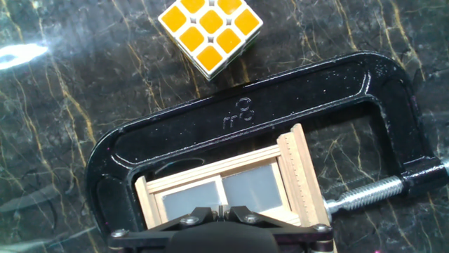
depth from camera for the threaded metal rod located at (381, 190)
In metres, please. Roughly 0.262 metres
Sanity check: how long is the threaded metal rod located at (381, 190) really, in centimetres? Roughly 6.5 centimetres
